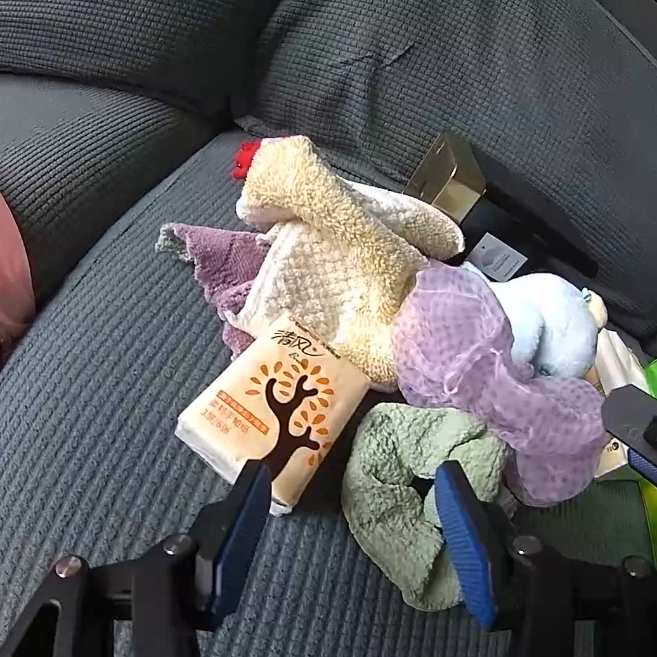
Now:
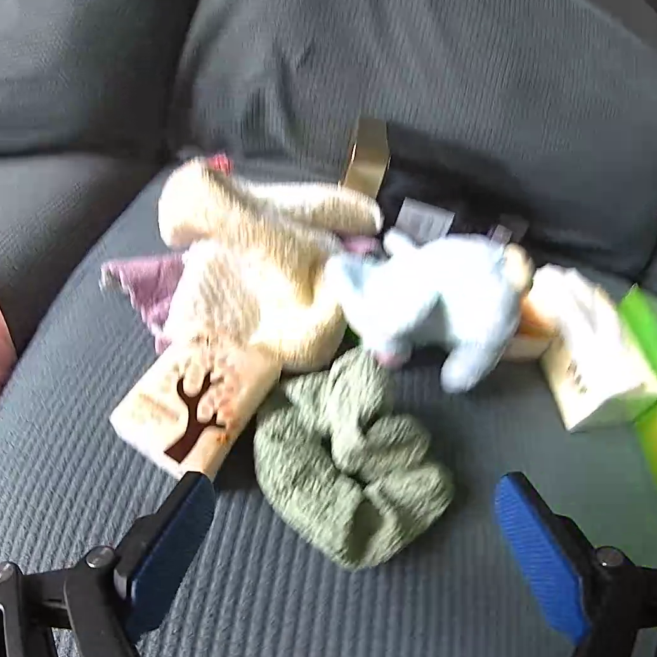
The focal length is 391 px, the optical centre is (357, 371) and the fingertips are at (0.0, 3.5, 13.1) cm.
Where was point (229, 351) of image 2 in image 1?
[322, 359]
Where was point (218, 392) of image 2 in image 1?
[312, 406]
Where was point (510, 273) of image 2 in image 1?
[595, 310]
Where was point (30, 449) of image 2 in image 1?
[51, 431]
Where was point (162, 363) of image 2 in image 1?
[246, 360]
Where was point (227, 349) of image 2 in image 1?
[320, 356]
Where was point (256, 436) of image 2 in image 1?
[351, 463]
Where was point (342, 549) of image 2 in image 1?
[418, 589]
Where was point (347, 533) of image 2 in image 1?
[426, 575]
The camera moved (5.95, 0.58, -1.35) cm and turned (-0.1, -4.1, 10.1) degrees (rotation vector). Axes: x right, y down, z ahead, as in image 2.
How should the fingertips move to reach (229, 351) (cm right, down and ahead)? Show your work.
Same point in image 1: (322, 359)
Lens distortion: small
Corrected for the turn = (322, 359) rotated by (0.1, 4.1, -10.1) degrees = (348, 362)
Parallax in x = 348 - 229 = 119 px
Pixels from centre = 348 - 357 = -9 px
Depth = (focal length * move right - pixels from centre * move ahead) / parallax = (391 * 5.95 - (-9) * (-1.35)) / 119 = (2326.45 - 12.15) / 119 = 2314.3 / 119 = 19.4 cm
Right of the camera ~ -6.7 cm
Down from the camera ~ -1.0 cm
From the fingertips = (right, down, depth) - fingertips = (-6.7, -1.0, 19.4) - (0.0, 3.5, 13.1) = (-6.7, -4.5, 6.3) cm
Is that point where the fingertips would close? no
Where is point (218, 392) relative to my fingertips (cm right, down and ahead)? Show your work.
Same point in image 1: (312, 406)
Lens distortion: small
Corrected for the turn = (312, 406) rotated by (0.1, 4.1, -10.1) degrees = (347, 410)
Parallax in x = 347 - 218 = 129 px
Pixels from centre = 347 - 357 = -10 px
Depth = (focal length * move right - pixels from centre * move ahead) / parallax = (391 * 5.95 - (-10) * (-1.35)) / 129 = (2326.45 - 13.5) / 129 = 2312.95 / 129 = 17.9 cm
Right of the camera ~ -6.7 cm
Down from the camera ~ 1.0 cm
From the fingertips = (right, down, depth) - fingertips = (-6.7, 1.0, 17.9) - (0.0, 3.5, 13.1) = (-6.7, -2.5, 4.8) cm
Is that point where the fingertips would close? no
